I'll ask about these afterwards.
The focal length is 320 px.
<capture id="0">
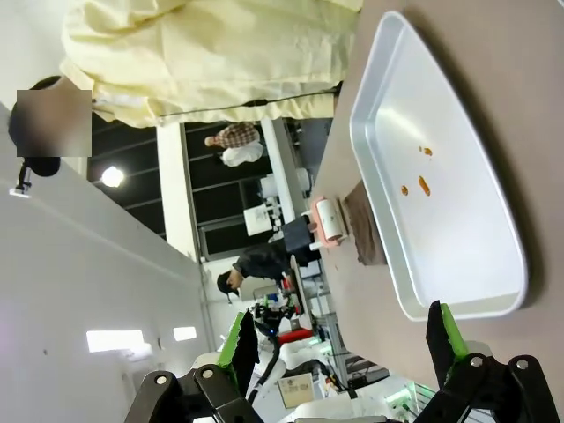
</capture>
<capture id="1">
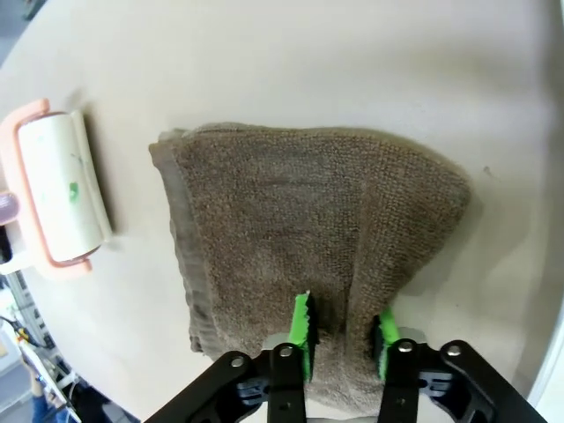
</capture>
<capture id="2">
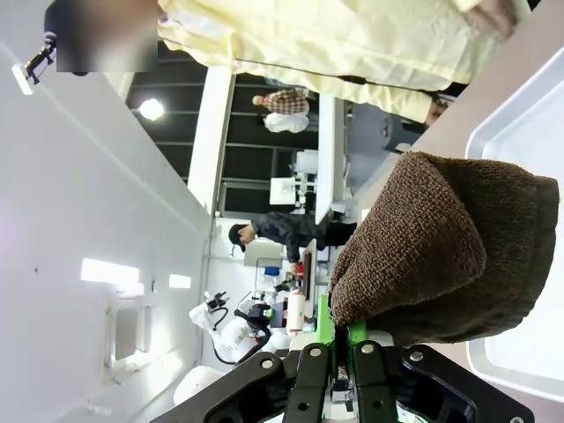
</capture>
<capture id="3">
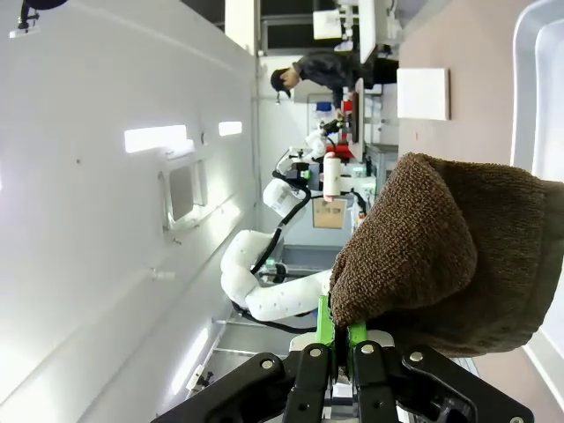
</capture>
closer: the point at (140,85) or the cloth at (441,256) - The cloth at (441,256)
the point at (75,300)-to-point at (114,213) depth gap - 0.434 meters
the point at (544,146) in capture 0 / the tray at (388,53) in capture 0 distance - 0.271 meters
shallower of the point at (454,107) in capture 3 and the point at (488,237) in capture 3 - The point at (488,237) in capture 3
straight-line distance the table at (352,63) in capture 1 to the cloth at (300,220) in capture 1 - 0.070 meters
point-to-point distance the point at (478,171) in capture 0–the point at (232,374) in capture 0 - 0.300 meters
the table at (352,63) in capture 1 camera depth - 0.115 meters
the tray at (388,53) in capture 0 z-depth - 0.381 meters
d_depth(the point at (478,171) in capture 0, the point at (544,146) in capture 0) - 0.098 meters
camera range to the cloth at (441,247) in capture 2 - 0.104 meters
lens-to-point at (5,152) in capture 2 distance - 1.202 meters
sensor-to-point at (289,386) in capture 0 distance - 2.995 meters
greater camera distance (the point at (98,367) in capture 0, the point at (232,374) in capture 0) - The point at (98,367) in capture 0
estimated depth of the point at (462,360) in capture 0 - 0.077 meters
